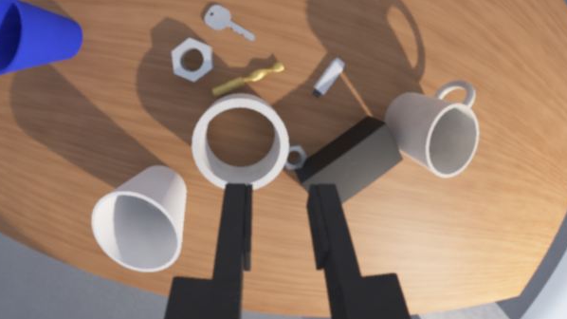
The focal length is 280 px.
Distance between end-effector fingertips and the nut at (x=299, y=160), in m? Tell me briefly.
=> Around 0.199 m to the nut at (x=299, y=160).
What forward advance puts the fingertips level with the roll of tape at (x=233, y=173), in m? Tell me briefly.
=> The roll of tape at (x=233, y=173): 0.149 m.
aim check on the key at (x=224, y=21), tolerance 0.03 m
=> no
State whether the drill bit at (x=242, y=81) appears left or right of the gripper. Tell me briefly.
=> From what I can see, left.
